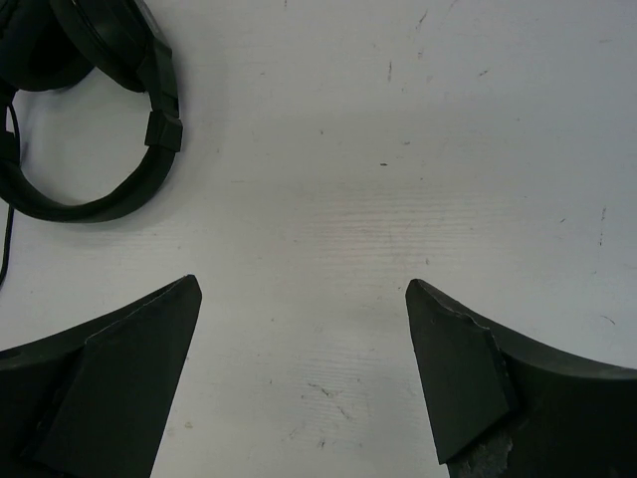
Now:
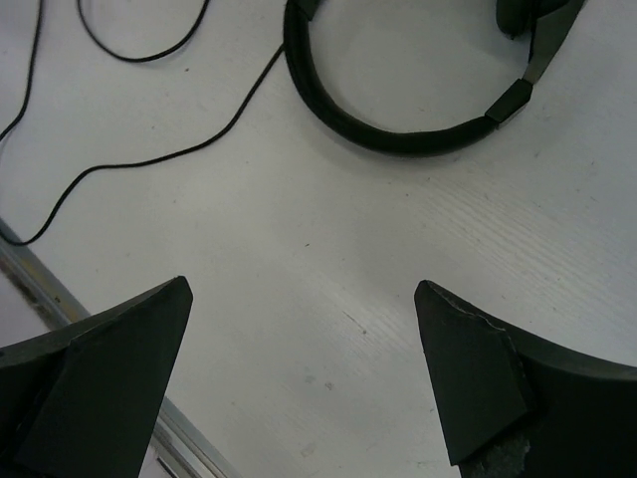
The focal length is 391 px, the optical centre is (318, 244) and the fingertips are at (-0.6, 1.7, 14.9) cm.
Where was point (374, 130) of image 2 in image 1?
[93, 202]
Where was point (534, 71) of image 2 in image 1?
[161, 101]
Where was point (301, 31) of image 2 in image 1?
[7, 173]
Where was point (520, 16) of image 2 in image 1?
[125, 76]
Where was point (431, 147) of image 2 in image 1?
[135, 188]
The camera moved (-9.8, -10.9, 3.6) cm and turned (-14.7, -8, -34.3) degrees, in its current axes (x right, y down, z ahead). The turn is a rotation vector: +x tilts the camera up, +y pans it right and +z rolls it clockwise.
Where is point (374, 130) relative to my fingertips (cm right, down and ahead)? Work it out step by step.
Same point in image 1: (93, 202)
Lens distortion: small
With the camera's turn undone = (93, 202) rotated by (14.7, 8, 34.3) degrees = (233, -5)
Parallax in x = 233 - 374 = -141 px
Pixels from centre = 233 - 318 = -85 px
Depth = (focal length * move right - pixels from centre * move ahead) / parallax = (391 * (-9.8) - (-85) * 3.6) / (-141) = (-3831.8 - (-306)) / (-141) = -3525.8 / (-141) = 25.0 cm
Right of the camera = (x - centre x) * depth / focal length = (374 - 318) * 25.0 / 391 = 3.6 cm
Down from the camera = (y - centre y) * depth / focal length = (130 - 244) * 25.0 / 391 = -7.3 cm
Offset = (right, down, depth) - fingertips = (3.6, -7.3, 25.0) - (-0.6, 1.7, 14.9) = (4.2, -9.0, 10.1) cm
Would the fingertips close on that exact spot? no
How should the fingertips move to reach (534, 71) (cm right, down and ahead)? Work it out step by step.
Same point in image 1: (161, 101)
Lens distortion: small
With the camera's turn undone = (161, 101) rotated by (14.7, 8, 34.3) degrees = (350, -76)
Parallax in x = 350 - 534 = -184 px
Pixels from centre = 350 - 318 = 32 px
Depth = (focal length * move right - pixels from centre * move ahead) / parallax = (391 * (-9.8) - 32 * 3.6) / (-184) = (-3831.8 - 115.2) / (-184) = -3947 / (-184) = 21.5 cm
Right of the camera: about 12.1 cm
Down from the camera: about -9.6 cm
Offset = (right, down, depth) - fingertips = (12.1, -9.6, 21.5) - (-0.6, 1.7, 14.9) = (12.7, -11.3, 6.6) cm
Would the fingertips close on that exact spot? no
